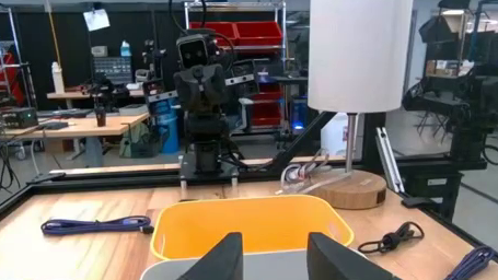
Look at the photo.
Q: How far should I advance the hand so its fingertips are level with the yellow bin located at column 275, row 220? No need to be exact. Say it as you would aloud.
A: Three hundred twenty-six millimetres.
